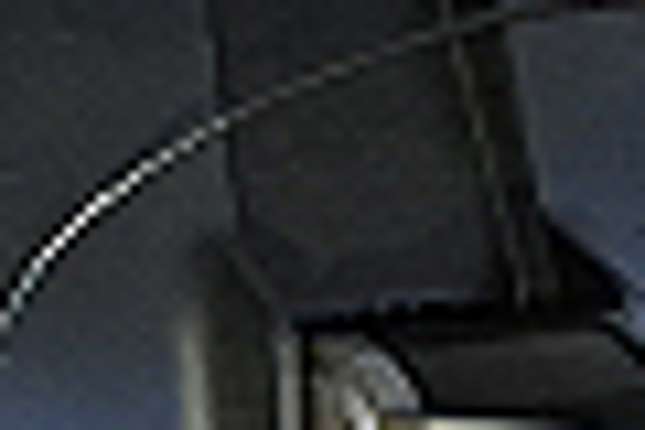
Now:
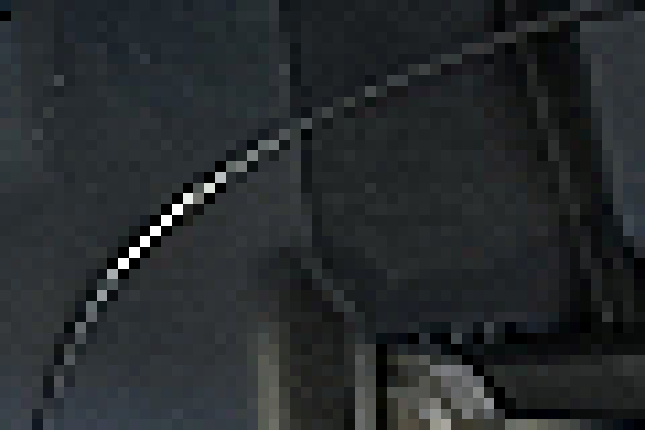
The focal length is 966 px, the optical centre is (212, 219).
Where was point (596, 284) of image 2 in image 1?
[513, 258]
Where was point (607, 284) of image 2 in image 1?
[523, 258]
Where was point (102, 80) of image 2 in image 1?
[20, 61]
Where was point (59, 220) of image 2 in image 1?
out of view
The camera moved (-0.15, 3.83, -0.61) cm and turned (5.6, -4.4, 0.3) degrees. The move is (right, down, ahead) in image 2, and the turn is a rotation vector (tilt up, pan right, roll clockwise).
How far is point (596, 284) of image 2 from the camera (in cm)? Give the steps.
In image 1: (513, 258)
Lens distortion: small
With the camera's turn undone = (513, 258) rotated by (-5.6, 4.4, -0.3) degrees = (600, 354)
Parallax in y = 354 − 284 = 70 px
Pixels from centre = 354 − 219 = 135 px
Depth = (focal length × move down − pixels from centre × move ahead) ÷ parallax = (966 × 3.83 − 135 × (-0.61)) ÷ 70 = (3699.78 − (-82.35)) ÷ 70 = 3782.13 ÷ 70 = 54.0 cm
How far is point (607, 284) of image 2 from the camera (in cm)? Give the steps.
In image 1: (523, 258)
Lens distortion: small
With the camera's turn undone = (523, 258) rotated by (-5.6, 4.4, -0.3) degrees = (611, 354)
Parallax in y = 354 − 284 = 70 px
Pixels from centre = 354 − 219 = 135 px
Depth = (focal length × move down − pixels from centre × move ahead) ÷ parallax = (966 × 3.83 − 135 × (-0.61)) ÷ 70 = (3699.78 − (-82.35)) ÷ 70 = 3782.13 ÷ 70 = 54.0 cm
